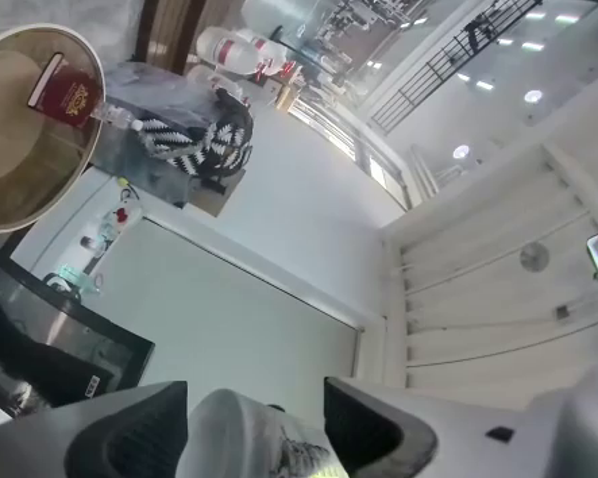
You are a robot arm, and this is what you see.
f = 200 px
Checking pixel (277, 216) against pixel (367, 161), the farther from the camera turns out to be pixel (367, 161).
From where the picture was taken, pixel (132, 357) is about 0.4 m away.
Pixel (278, 150) sits 2.2 m from the camera.
